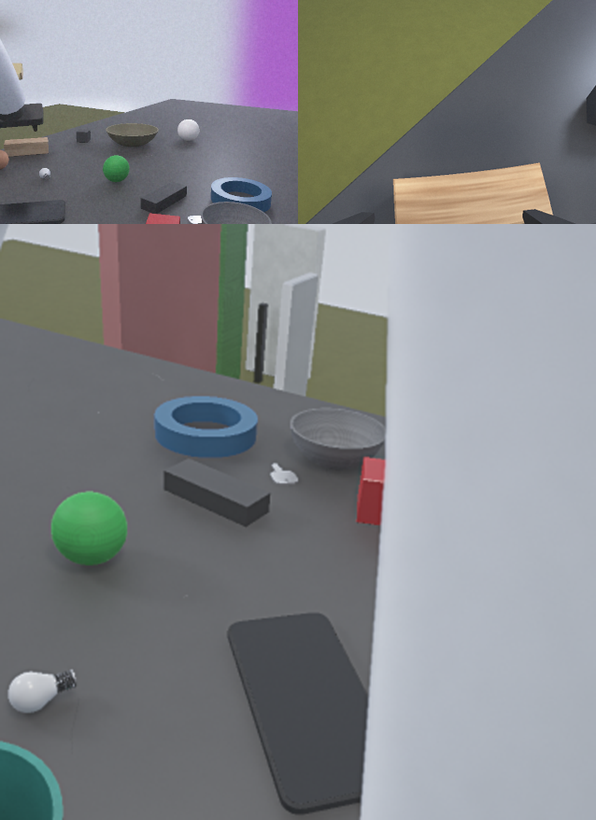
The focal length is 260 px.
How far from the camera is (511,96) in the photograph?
261 millimetres

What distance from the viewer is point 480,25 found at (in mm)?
1725

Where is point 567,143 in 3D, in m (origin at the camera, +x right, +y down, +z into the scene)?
(0.117, 0.032, 0.233)

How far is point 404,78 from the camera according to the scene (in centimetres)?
144.4

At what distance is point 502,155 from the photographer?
0.225 metres

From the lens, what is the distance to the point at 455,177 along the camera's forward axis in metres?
0.178

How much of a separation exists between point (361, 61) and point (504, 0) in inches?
48.18

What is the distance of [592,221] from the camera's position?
0.629 ft

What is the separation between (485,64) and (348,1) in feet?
6.452

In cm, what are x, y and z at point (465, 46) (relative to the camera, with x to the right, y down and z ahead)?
(11.6, -41.5, 160.3)

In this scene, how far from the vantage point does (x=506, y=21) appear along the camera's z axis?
1.773 metres

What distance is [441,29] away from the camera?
66.24 inches

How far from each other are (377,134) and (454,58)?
25.73 inches

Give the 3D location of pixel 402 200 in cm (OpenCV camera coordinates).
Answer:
(-3.0, 6.0, 16.7)

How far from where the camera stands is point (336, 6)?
5.953 feet
